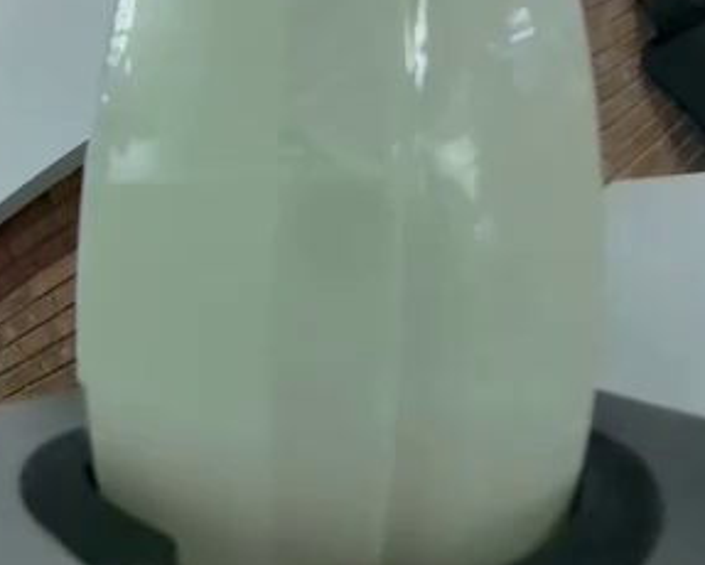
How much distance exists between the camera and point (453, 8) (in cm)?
5.2

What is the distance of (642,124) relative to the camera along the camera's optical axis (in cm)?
83.5

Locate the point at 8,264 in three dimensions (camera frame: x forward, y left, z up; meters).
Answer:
(0.742, 0.874, -0.006)

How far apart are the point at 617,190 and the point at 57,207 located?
1375mm

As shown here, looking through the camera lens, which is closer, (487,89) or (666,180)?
(487,89)

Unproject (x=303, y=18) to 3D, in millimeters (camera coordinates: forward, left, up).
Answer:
(50, 8, 43)

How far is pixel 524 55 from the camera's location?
0.05m

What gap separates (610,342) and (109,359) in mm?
587

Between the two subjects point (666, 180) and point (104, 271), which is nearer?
point (104, 271)

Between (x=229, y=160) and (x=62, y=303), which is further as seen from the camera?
(x=62, y=303)

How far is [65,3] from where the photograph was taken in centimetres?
49.3

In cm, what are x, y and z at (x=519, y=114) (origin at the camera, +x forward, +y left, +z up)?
(5.6, -2.9, 2.7)

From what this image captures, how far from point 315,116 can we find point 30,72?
0.89m

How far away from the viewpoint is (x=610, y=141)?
0.83 m

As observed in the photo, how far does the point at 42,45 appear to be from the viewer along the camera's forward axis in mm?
509

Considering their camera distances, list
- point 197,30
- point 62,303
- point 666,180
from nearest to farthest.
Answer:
point 197,30
point 666,180
point 62,303

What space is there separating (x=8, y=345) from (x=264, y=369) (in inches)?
46.09

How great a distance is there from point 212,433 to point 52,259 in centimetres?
98.7

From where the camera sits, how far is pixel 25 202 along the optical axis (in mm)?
657

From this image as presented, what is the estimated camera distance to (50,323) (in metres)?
0.79

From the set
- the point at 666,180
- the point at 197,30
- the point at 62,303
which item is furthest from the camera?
the point at 62,303

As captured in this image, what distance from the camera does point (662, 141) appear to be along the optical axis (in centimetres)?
85.3
